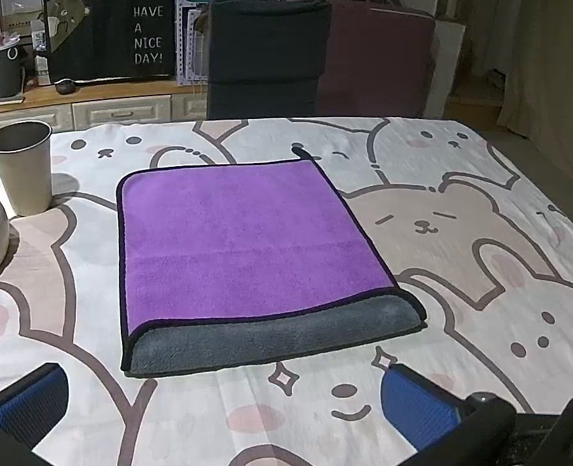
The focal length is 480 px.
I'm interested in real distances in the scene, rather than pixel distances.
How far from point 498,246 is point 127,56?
2004 mm

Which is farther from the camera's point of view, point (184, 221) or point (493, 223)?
point (493, 223)

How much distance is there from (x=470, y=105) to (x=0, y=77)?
2.683 meters

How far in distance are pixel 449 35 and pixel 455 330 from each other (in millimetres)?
2389

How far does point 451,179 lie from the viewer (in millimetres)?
749

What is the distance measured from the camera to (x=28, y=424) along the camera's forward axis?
0.102 metres

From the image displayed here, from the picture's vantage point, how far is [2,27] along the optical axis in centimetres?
200.5

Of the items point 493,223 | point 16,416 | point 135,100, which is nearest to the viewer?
point 16,416

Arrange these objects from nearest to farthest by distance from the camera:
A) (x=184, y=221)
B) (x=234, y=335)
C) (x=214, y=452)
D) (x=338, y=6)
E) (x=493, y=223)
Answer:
(x=214, y=452) < (x=234, y=335) < (x=184, y=221) < (x=493, y=223) < (x=338, y=6)

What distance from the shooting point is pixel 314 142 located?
779 millimetres

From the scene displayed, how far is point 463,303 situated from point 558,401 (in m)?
0.161

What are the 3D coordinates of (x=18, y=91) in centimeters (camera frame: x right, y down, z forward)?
(-129.7, -72.2, 200.2)

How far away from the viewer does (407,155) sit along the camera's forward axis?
793mm

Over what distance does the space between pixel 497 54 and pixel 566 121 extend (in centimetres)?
77.2

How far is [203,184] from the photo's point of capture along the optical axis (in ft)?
2.077

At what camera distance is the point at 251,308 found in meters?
0.471

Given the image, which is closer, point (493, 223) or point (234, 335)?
point (234, 335)

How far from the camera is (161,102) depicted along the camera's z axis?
2.198m

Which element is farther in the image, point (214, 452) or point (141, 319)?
point (141, 319)

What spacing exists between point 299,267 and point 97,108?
1.926m

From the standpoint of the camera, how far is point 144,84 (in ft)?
7.184

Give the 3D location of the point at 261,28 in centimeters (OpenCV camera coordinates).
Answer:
(-6.0, -59.1, 129.1)

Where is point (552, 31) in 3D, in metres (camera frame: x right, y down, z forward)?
(1.750, -1.296, 2.523)
